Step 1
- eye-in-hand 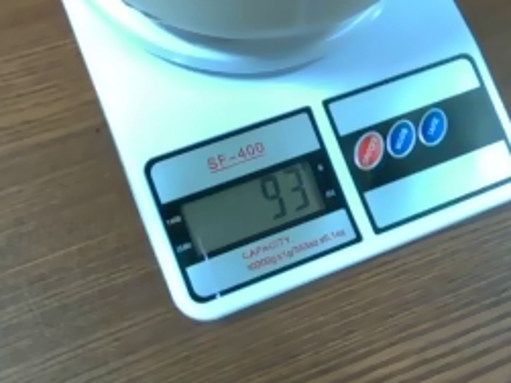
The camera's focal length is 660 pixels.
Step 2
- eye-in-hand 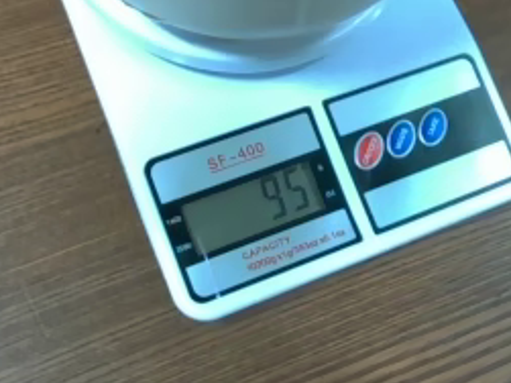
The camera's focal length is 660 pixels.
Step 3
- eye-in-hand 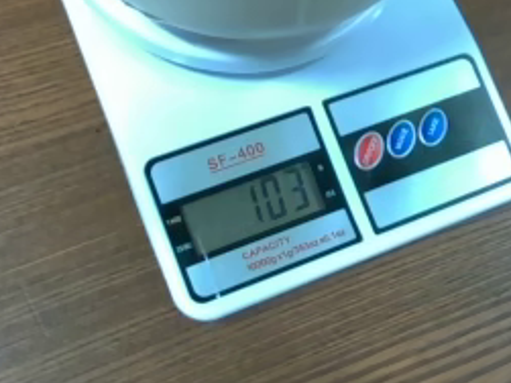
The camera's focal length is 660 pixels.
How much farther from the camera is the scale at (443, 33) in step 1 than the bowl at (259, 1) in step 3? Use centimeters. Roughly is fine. 9
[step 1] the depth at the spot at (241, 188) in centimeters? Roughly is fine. 25
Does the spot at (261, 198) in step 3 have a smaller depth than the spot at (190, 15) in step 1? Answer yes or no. no
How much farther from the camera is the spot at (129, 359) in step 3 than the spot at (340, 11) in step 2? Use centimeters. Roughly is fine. 4
